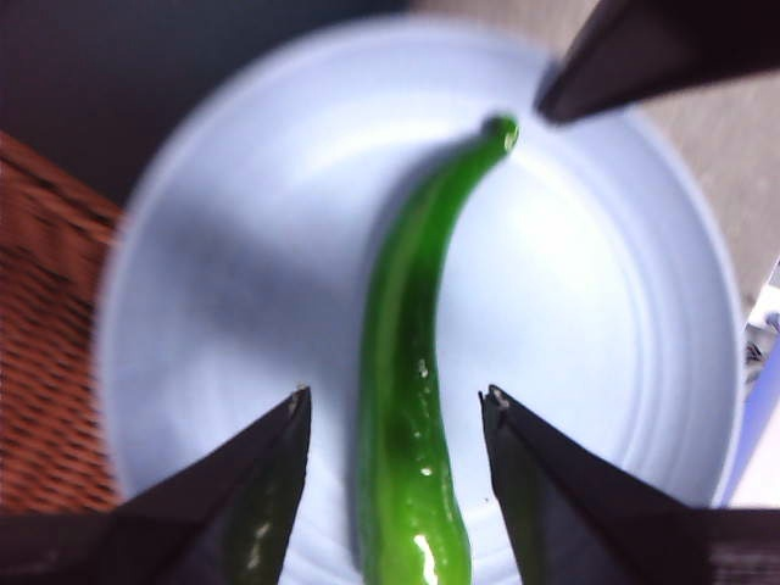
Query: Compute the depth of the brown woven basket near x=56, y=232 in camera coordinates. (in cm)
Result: 21.0 centimetres.
